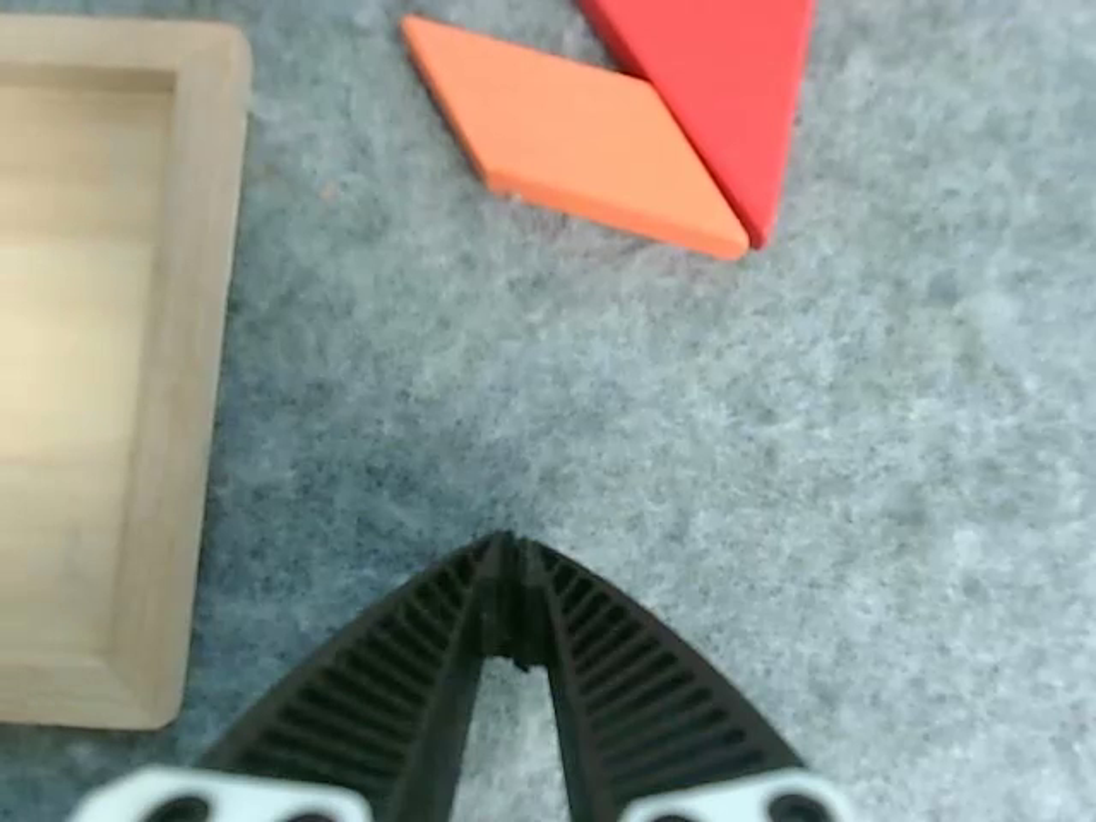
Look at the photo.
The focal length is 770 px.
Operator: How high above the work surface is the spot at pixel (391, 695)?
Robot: 1.8 inches
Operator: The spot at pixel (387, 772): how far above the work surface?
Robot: 2.1 inches
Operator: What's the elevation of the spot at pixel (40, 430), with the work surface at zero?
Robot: 0.0 inches
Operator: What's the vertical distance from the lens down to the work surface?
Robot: 5.4 inches
